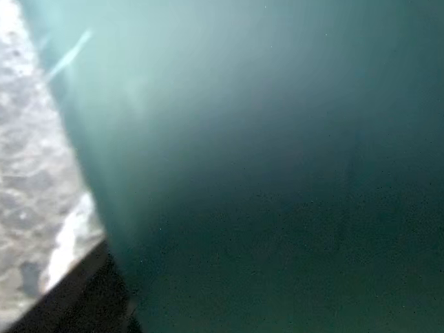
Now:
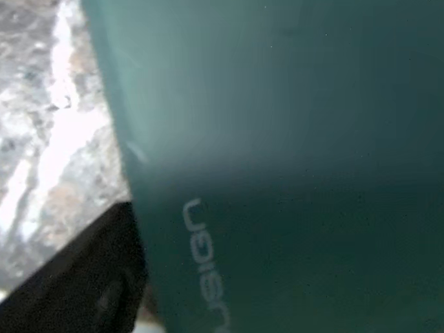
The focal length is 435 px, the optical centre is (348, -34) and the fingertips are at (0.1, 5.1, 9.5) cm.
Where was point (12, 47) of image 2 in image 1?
[14, 242]
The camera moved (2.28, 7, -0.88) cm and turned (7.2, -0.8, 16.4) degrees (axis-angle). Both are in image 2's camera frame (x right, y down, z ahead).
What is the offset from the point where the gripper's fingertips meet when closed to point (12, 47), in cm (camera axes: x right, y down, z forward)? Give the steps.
In image 1: (14, 242)
Lens distortion: small
Without the rotation = (14, 242) rotated by (-7.2, 0.8, -16.4) degrees = (96, 417)
Parallax in y = 417 − 47 = 370 px
Pixels from centre = 417 − (-34) = 451 px
Depth = (focal length × move down − pixels from centre × move ahead) ÷ parallax = (435 × 7 − 451 × (-0.88)) ÷ 370 = (3045 − (-396.88)) ÷ 370 = 3441.88 ÷ 370 = 9.3 cm
Right of the camera = (x − centre x) × depth ÷ focal length = (12 − 348) × 9.3 ÷ 435 = -7.2 cm
Down from the camera = (y − centre y) × depth ÷ focal length = (47 − (-34)) × 9.3 ÷ 435 = 1.7 cm
From the fingertips = (right, down, depth) − fingertips = (-7.2, 1.7, 9.3) − (0.1, 5.1, 9.5) = (-7.3, -3.4, -0.2) cm
Is that point where the fingertips would close? no
